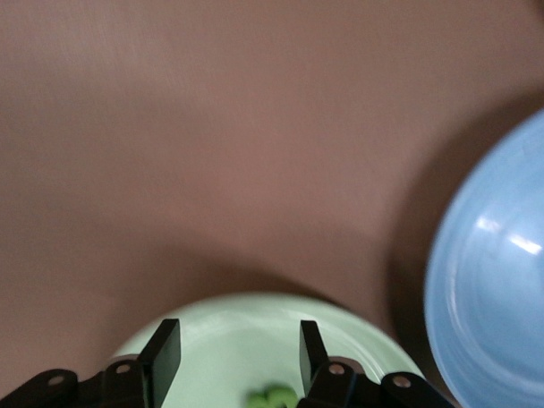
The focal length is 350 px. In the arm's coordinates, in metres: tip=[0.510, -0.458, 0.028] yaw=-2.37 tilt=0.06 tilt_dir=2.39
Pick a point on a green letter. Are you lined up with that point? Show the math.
Green letter: at (270, 407)
Spot straight below the gripper: (241, 322)
Error right in the picture ≈ 0.016 m
Error up in the picture ≈ -0.049 m
Picture right, in the arm's axes = (cos(yaw), sin(yaw)) = (cos(-2.37), sin(-2.37)) = (-0.717, -0.697)
Picture up, in the arm's axes = (-sin(yaw), cos(yaw)) = (0.697, -0.717)
Move = error right × picture right + error up × picture up = 0.016 × (-0.717, -0.697) + (-0.049) × (0.697, -0.717) = (-0.046, 0.024) m
Goal = tip + move = (0.510, -0.458) + (-0.046, 0.024) = (0.464, -0.434) m
Length of the move = √((-0.046)² + 0.024²) = 0.052 m
Lined up (within 0.02 m)? 0.052 ≥ 0.02, so no
